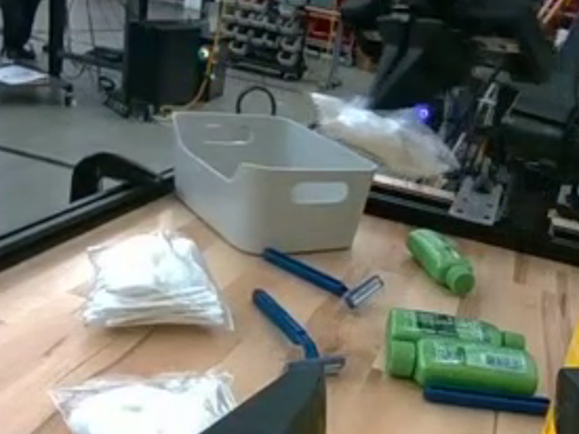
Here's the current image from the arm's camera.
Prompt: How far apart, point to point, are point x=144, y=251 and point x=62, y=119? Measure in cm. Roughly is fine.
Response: 273

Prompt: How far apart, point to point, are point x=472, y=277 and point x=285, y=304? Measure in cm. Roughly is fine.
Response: 17

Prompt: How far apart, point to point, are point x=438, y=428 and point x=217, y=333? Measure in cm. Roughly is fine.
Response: 13

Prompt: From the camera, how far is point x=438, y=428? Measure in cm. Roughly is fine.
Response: 34

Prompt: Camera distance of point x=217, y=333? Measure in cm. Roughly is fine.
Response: 39

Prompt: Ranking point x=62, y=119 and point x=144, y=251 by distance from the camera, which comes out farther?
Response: point x=62, y=119

